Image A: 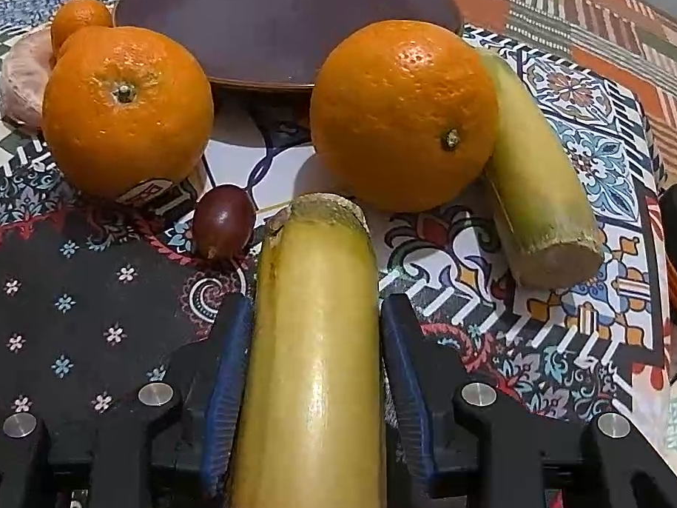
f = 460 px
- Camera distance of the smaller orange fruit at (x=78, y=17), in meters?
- 0.183m.
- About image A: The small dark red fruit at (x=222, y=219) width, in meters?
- 0.020m.
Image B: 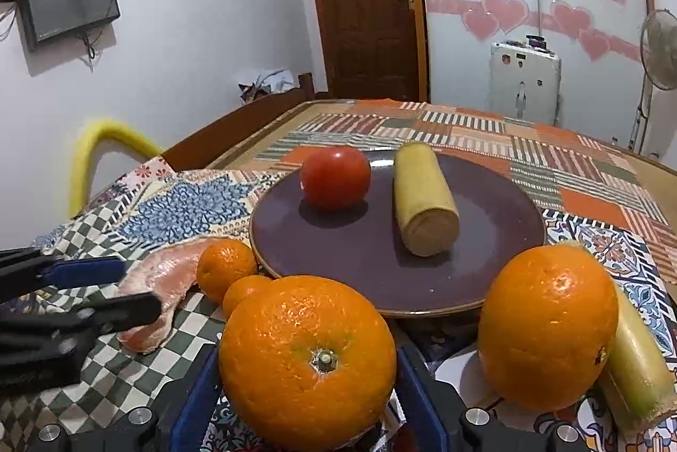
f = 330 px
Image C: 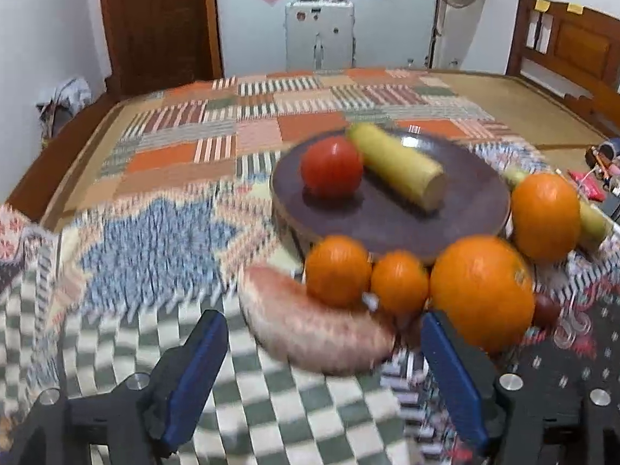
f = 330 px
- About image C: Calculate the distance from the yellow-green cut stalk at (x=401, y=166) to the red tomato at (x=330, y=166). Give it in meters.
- 0.060m.
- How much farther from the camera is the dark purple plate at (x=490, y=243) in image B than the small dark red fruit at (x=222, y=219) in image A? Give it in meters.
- 0.035m.
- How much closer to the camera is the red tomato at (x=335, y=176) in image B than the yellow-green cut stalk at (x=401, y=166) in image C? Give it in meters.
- 0.049m.
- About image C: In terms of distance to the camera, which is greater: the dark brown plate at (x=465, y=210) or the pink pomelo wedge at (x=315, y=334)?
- The dark brown plate.
